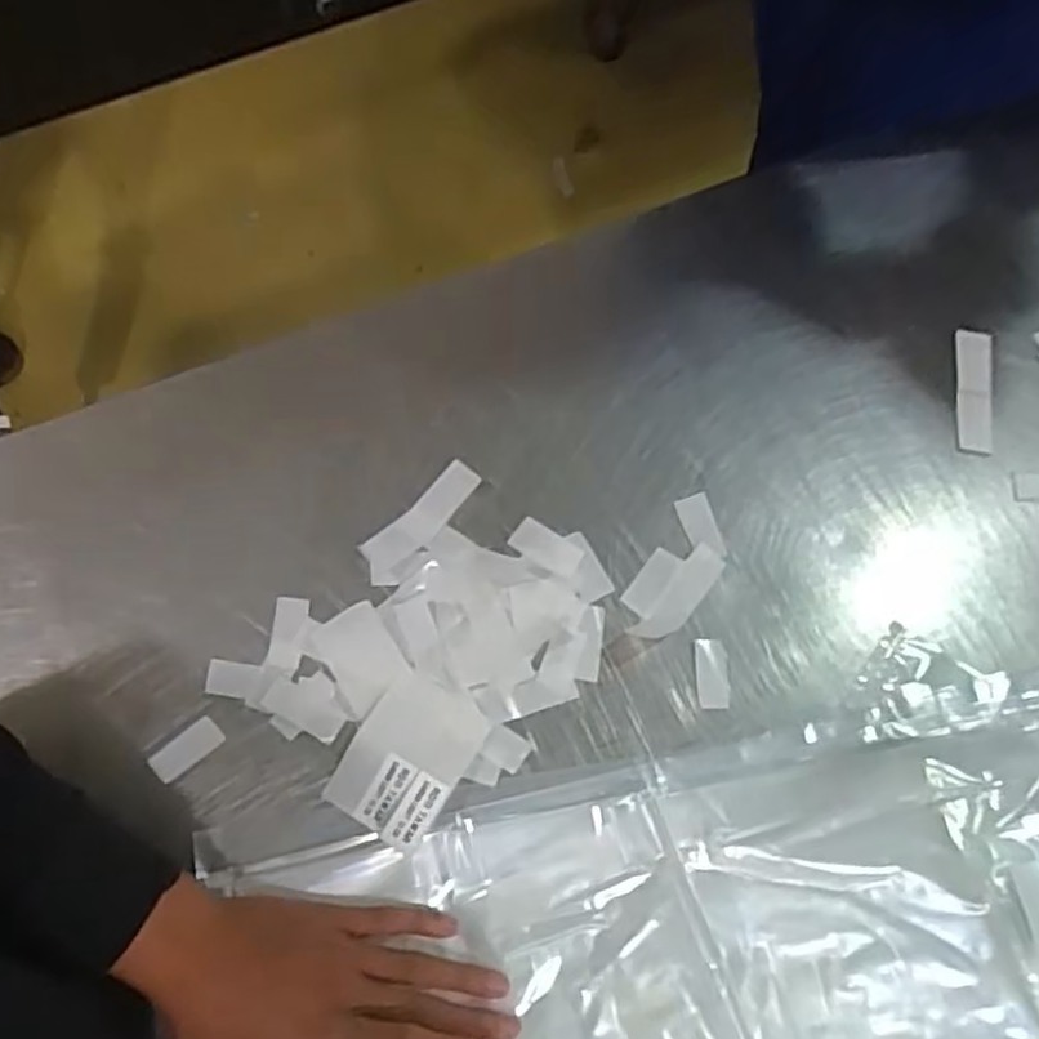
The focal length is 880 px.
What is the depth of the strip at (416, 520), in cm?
54.9
